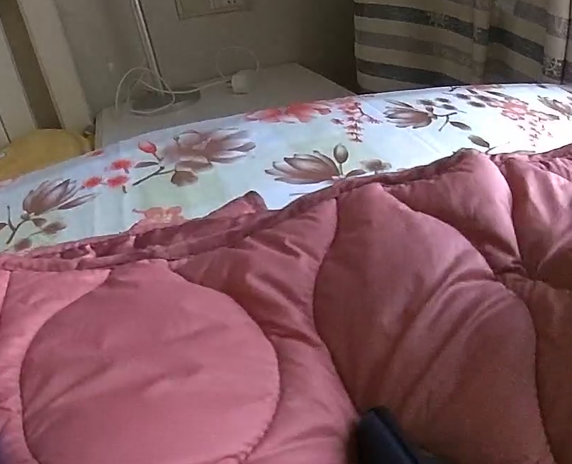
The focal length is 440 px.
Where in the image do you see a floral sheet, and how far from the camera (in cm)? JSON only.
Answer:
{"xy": [191, 156], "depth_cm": 32.4}

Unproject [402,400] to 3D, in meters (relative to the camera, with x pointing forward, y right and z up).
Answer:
(0.122, 0.037, -0.048)

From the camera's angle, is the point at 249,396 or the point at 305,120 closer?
the point at 249,396

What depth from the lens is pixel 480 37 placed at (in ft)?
2.154

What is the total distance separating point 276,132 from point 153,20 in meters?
0.731

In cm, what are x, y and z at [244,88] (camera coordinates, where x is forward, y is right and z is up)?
(90.0, -7.5, 30.6)

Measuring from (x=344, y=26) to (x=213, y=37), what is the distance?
351mm

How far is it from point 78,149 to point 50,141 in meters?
0.100

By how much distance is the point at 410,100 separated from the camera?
409 mm

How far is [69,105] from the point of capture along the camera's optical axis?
0.877 metres

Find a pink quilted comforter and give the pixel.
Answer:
[176,383]

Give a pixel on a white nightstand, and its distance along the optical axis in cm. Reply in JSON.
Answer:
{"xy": [219, 100], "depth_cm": 87.2}

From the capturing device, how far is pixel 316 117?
37.3 cm

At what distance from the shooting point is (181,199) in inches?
10.80

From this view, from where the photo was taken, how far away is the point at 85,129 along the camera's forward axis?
0.895m

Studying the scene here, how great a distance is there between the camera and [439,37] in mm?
763

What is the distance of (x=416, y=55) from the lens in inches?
31.36

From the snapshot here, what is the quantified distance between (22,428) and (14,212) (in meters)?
0.232

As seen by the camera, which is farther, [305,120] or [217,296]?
[305,120]

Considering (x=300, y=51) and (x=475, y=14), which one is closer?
(x=475, y=14)
